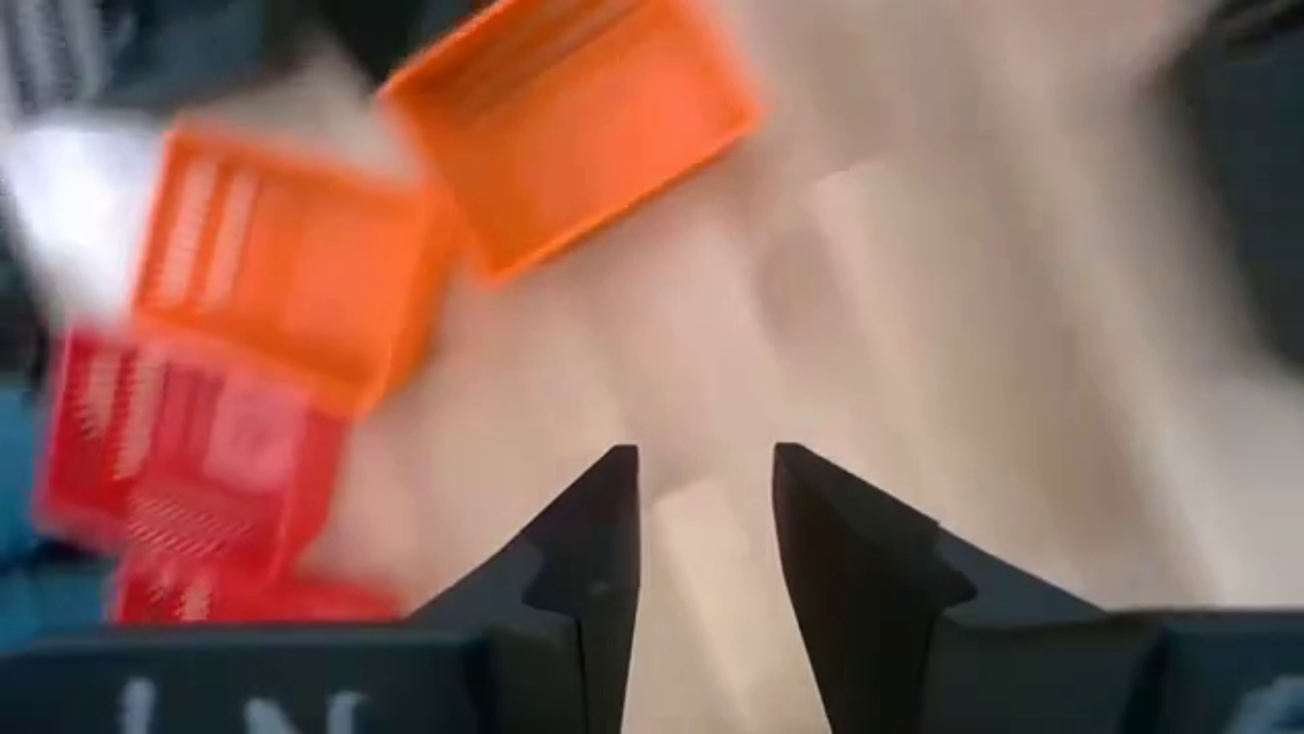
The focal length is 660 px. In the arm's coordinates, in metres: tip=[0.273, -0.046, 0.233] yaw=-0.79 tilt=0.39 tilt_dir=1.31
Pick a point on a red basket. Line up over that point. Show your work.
Red basket: pixel (192, 449)
Spot straight below the gripper: (762, 394)
Error right in the image: about -0.355 m
Error up in the image: about -0.039 m
Image right, in the arm's axes = (cos(yaw), sin(yaw)) = (cos(-0.79), sin(-0.79)) = (0.704, -0.710)
Image up, in the arm's axes = (-sin(yaw), cos(yaw)) = (0.710, 0.704)
Move = error right * image right + error up * image up = -0.355 * (0.704, -0.710) + (-0.039) * (0.710, 0.704) = (-0.278, 0.225) m
New position = tip + move = (0.273, -0.046) + (-0.278, 0.225) = (-0.005, 0.179) m
Distance to move = sqrt((-0.278)^2 + 0.225^2) = 0.358 m
Lined up already (within 0.02 m)? 0.358 >= 0.02, so no
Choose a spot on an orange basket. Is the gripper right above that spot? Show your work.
Orange basket: pixel (296, 257)
Spot straight below the gripper: (762, 394)
Error right in the image: about -0.275 m
Error up in the image: about 0.079 m
Image right, in the arm's axes = (cos(yaw), sin(yaw)) = (cos(-0.79), sin(-0.79)) = (0.704, -0.710)
Image up, in the arm's axes = (-sin(yaw), cos(yaw)) = (0.710, 0.704)
Move = error right * image right + error up * image up = -0.275 * (0.704, -0.710) + 0.079 * (0.710, 0.704) = (-0.138, 0.251) m
New position = tip + move = (0.273, -0.046) + (-0.138, 0.251) = (0.135, 0.205) m
Distance to move = sqrt((-0.138)^2 + 0.251^2) = 0.286 m
Lined up (within 0.02 m)? 0.286 >= 0.02, so no
